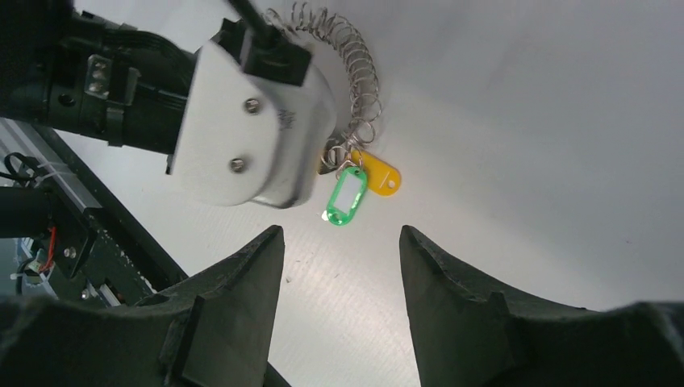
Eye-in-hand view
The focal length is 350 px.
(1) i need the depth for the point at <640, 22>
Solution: Roughly 20.0 cm
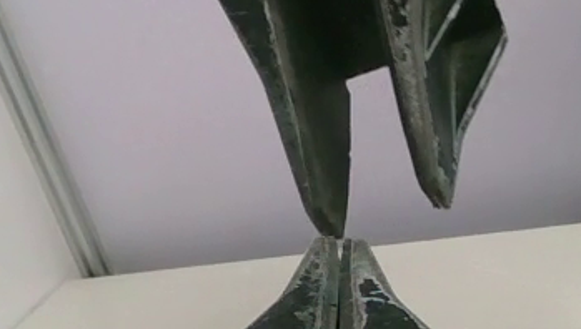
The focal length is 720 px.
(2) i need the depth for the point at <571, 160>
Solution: Roughly 76.7 cm
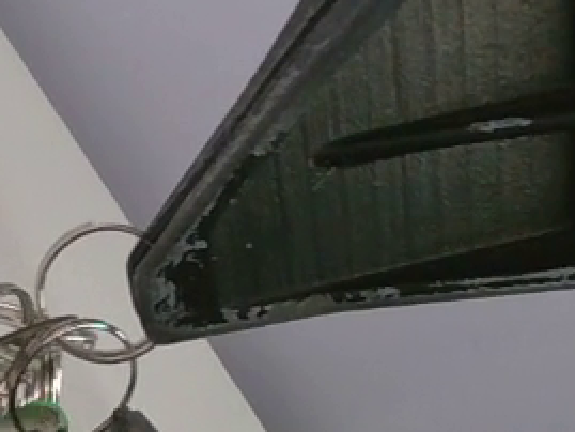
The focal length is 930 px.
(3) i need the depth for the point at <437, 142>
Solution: Roughly 14.1 cm
